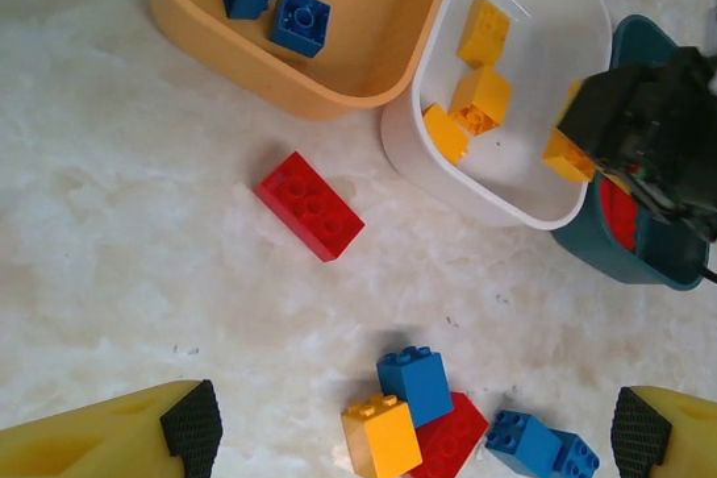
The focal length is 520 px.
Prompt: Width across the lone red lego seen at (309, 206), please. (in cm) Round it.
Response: 4cm

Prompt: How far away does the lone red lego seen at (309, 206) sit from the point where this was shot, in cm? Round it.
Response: 32cm

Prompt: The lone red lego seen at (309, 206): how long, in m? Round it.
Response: 0.06m

